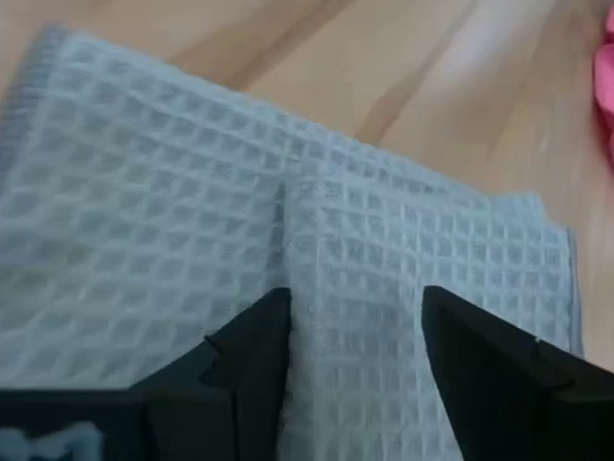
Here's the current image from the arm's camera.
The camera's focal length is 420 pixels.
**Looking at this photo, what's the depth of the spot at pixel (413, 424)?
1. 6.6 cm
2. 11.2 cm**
2.

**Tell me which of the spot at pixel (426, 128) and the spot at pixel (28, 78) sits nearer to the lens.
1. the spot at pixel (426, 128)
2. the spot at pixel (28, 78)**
2.

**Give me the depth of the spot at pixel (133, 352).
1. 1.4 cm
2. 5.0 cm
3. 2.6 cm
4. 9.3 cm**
4.

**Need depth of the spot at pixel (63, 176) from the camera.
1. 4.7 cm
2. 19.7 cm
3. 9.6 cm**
3.

